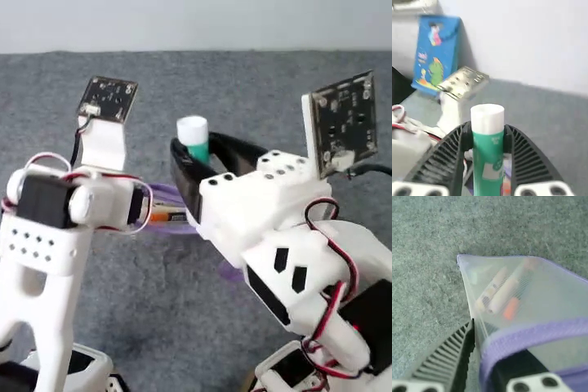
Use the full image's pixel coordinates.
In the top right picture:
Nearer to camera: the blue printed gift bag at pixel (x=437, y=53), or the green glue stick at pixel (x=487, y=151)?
the green glue stick
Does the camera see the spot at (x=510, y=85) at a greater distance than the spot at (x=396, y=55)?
no
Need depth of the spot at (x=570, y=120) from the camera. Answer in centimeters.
46.0 centimetres
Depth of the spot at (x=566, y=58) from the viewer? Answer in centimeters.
48.6 centimetres
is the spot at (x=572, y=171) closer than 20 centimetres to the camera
no
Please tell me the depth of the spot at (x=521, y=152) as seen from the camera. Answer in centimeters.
10.0 centimetres
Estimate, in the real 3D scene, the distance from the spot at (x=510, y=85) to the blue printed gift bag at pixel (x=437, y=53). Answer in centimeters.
28.2 centimetres
